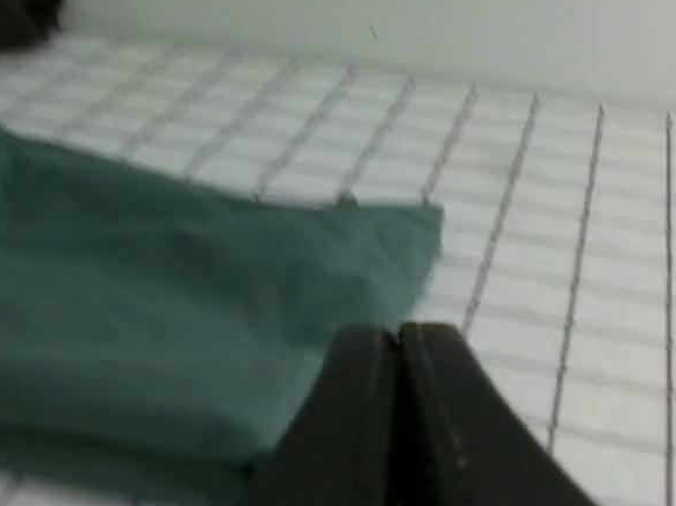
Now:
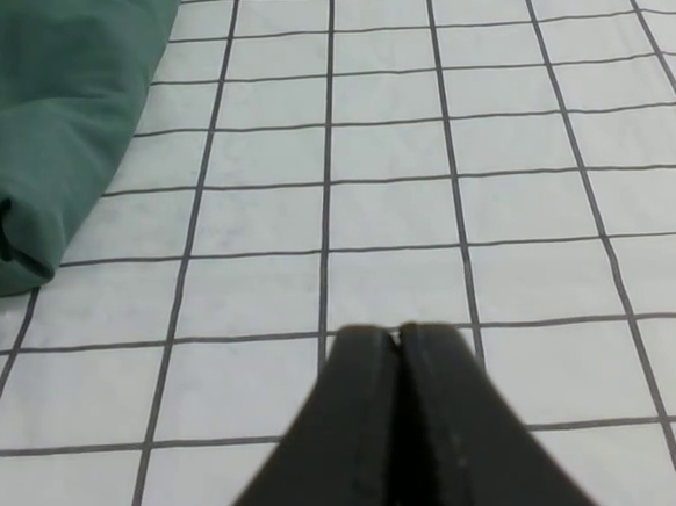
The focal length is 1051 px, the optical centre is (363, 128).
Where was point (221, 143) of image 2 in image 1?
hidden
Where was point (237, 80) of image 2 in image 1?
hidden
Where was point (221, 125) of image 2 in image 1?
hidden
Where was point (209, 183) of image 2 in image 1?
hidden
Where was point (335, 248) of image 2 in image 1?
out of view
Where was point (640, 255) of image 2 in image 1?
out of view
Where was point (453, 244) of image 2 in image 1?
out of view
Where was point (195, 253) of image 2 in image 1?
out of view
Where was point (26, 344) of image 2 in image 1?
out of view
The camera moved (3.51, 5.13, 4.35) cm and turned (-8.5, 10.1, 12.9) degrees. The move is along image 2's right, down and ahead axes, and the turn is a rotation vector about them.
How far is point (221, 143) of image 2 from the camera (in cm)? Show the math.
Same point in image 1: hidden, so can't triangulate
Depth by eye ≈ 41.5 cm
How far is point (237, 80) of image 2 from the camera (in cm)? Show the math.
Same point in image 1: hidden, so can't triangulate
Depth by eye ≈ 45.6 cm
